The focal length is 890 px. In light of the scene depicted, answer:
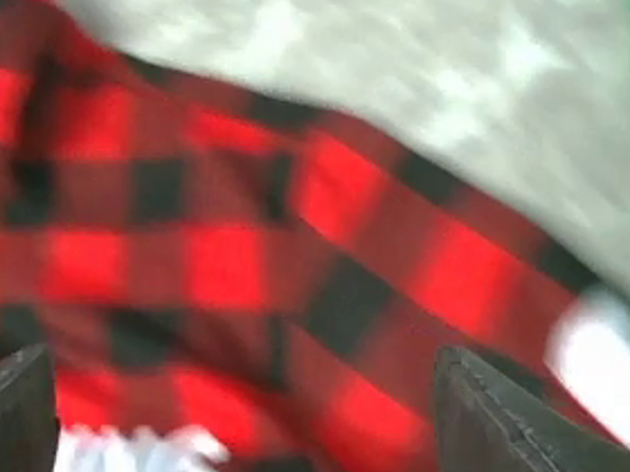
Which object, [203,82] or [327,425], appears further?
[203,82]

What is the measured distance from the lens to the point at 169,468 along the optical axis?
36.7 centimetres

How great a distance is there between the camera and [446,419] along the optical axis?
140mm

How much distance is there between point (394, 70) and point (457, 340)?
0.405ft

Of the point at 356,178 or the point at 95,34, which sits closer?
the point at 356,178

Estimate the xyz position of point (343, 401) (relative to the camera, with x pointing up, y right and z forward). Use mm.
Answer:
(-68, 11, 362)

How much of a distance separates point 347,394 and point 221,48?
177 millimetres

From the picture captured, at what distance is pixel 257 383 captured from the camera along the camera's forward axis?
0.38 m

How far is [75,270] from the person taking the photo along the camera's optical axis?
0.42 metres

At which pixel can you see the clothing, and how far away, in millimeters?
(187, 286), 399 millimeters

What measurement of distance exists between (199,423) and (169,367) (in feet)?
0.10

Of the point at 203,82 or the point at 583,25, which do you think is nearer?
the point at 583,25

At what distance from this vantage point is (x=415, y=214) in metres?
0.37

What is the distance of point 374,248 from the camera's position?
0.37 meters

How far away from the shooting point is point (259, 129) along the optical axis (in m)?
0.41

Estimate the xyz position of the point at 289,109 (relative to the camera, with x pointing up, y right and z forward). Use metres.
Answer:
(0.057, -0.012, 0.405)

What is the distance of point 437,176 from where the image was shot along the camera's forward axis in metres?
0.37

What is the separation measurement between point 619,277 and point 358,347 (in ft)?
0.34
